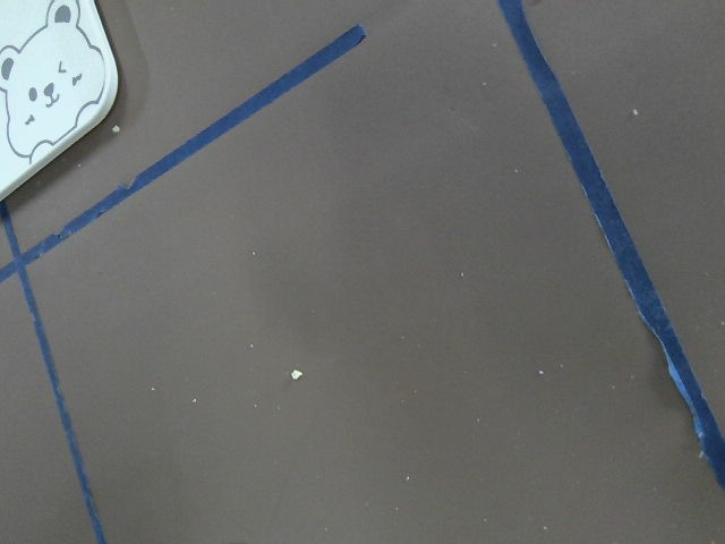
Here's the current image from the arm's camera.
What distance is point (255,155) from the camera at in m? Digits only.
0.319
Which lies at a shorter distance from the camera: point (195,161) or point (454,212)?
point (454,212)
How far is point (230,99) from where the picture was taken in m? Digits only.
0.325
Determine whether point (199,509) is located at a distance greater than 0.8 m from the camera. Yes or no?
no
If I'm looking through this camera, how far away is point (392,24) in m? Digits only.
0.281
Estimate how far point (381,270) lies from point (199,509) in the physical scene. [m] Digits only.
0.204
